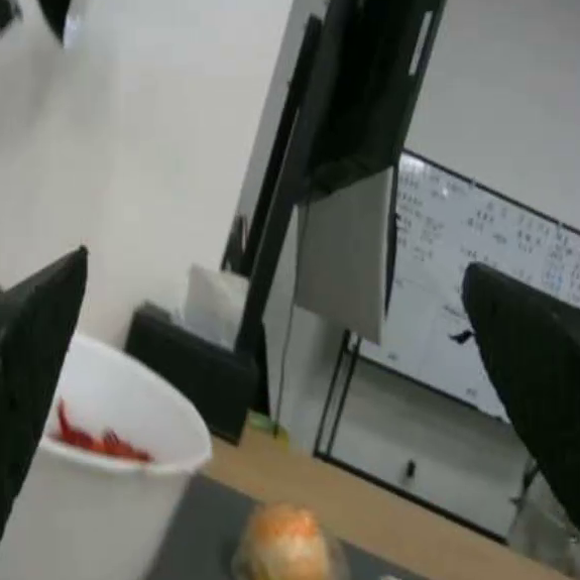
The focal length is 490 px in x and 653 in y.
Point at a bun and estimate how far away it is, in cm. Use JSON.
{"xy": [285, 550], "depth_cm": 41.9}
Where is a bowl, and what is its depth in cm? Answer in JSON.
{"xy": [95, 508], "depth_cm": 29.2}
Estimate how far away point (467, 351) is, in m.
2.988
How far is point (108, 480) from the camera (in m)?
0.288
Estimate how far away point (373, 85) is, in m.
0.891
